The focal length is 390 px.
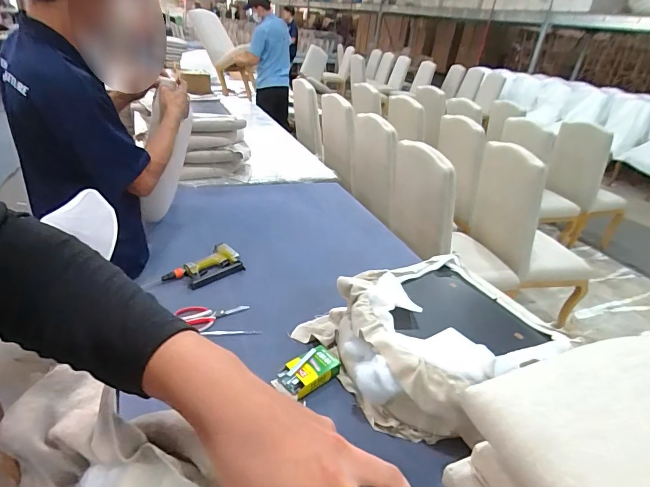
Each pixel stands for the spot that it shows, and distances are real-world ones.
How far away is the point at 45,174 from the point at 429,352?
1.003m

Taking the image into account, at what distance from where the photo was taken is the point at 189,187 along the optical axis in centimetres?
183.1

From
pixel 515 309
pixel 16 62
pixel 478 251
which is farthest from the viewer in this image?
pixel 478 251

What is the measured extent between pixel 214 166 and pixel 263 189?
1.030ft

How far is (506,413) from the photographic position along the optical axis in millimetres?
513

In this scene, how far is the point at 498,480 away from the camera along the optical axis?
1.955 ft

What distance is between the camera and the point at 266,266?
1471 mm

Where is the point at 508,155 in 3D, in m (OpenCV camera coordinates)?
(0.888, -0.428, 1.894)

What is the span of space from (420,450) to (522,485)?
34.6 cm

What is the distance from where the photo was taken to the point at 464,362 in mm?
786

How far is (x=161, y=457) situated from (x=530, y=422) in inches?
17.20

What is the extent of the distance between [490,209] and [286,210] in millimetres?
1159

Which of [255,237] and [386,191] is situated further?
[386,191]

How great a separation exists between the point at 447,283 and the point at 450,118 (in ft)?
5.506

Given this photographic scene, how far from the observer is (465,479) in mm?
621

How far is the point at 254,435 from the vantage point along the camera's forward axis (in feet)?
0.827

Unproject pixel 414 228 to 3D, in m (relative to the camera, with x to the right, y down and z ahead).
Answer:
(0.464, -0.078, 2.018)

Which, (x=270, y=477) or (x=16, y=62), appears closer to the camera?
(x=270, y=477)

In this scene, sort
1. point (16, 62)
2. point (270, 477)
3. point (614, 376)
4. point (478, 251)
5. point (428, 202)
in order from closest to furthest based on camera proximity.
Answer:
point (270, 477) < point (614, 376) < point (16, 62) < point (428, 202) < point (478, 251)

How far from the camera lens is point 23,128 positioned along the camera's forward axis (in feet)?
2.927

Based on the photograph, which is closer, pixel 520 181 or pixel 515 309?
pixel 515 309

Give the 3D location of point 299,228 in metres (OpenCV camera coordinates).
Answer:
(-0.108, -0.065, 1.678)

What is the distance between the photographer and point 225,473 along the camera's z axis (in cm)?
24.8
